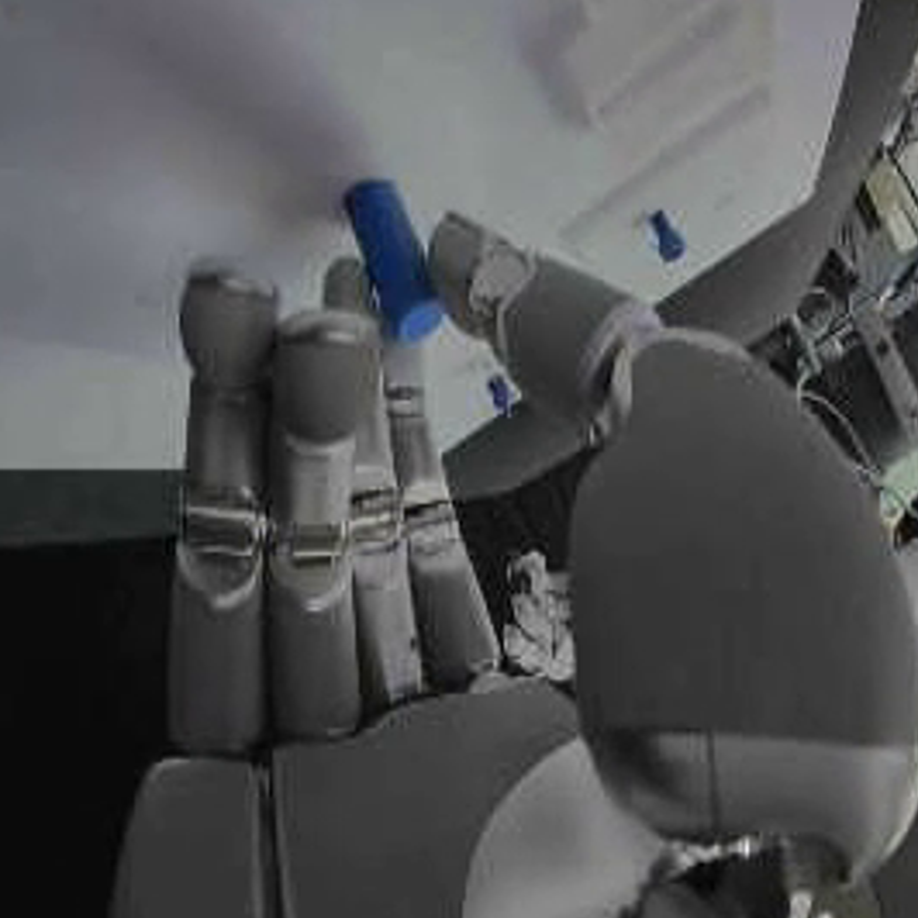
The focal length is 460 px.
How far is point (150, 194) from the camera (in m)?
0.09
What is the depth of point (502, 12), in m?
0.10
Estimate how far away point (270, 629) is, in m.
0.08
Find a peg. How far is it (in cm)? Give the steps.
Position in the image: (384, 250)
Endpoints: (367, 180), (420, 340)
Span in the image = sqrt((420 - 367)^2 + (340 - 180)^2) = 169 px
Real span: about 4.1 cm
Depth = focal length * real span / span in the image = 460 * 4.1 / 169 = 11.2 cm
